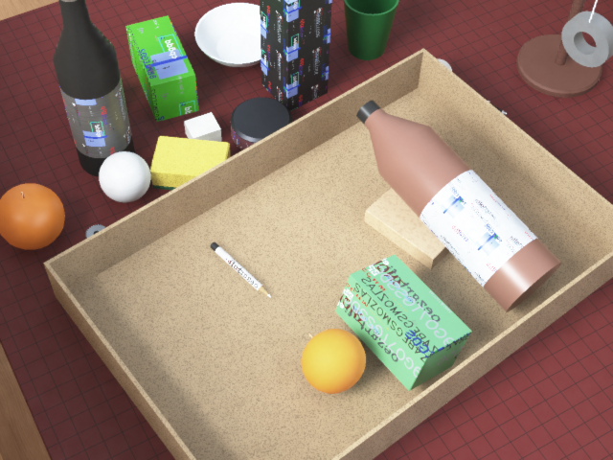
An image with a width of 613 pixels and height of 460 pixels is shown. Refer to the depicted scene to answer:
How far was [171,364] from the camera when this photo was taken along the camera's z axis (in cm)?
114.1

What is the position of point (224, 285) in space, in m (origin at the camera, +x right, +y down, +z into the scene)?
(-0.102, 0.069, 1.208)

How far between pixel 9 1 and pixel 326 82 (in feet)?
5.731

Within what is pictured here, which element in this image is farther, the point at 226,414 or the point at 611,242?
the point at 611,242

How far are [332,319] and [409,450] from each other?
7.37 inches

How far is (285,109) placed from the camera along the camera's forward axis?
1342 mm

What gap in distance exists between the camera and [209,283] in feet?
3.968

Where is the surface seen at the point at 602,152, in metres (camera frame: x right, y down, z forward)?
(0.413, -0.107, 1.352)

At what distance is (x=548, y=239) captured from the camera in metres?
1.259

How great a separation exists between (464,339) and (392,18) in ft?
1.709

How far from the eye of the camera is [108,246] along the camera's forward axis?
1.189 meters

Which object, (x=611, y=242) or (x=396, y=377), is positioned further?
(x=611, y=242)

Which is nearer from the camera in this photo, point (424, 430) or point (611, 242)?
point (424, 430)

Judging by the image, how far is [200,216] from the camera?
127.1 centimetres

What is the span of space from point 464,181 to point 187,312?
371mm

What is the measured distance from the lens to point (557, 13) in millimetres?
1520

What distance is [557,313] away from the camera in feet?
3.856

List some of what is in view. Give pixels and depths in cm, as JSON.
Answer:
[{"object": "box", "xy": [163, 68], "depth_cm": 133.2}, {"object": "pen", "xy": [238, 268], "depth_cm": 121.2}]
